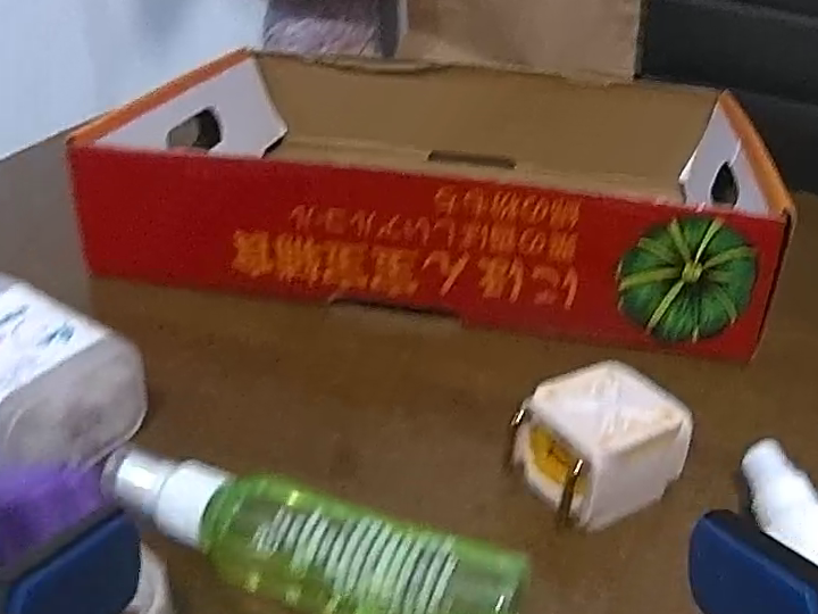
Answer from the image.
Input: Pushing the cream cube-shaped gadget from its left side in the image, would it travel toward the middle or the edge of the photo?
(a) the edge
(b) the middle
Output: a
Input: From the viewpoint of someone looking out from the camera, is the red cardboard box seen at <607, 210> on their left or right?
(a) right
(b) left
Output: a
